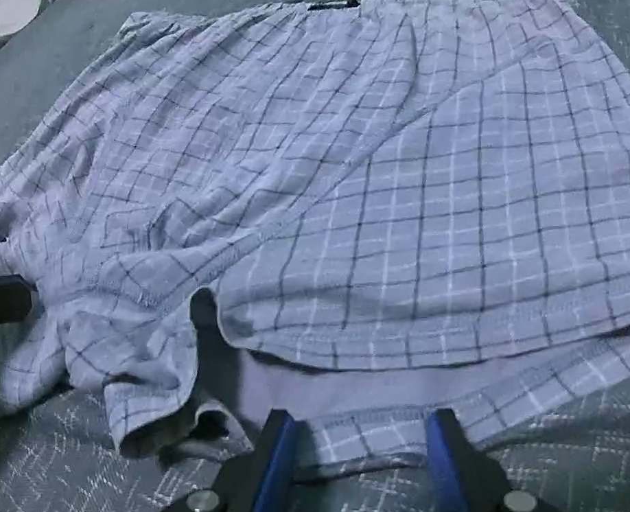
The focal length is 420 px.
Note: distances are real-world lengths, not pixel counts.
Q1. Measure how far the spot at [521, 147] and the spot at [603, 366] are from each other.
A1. 87 mm

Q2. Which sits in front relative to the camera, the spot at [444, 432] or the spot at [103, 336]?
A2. The spot at [444, 432]

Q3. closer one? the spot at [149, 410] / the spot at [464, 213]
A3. The spot at [149, 410]

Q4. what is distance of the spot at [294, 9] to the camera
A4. 242 mm

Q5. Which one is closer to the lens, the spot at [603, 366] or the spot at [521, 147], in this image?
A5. The spot at [603, 366]

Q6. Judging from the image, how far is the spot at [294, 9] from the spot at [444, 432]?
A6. 256 mm

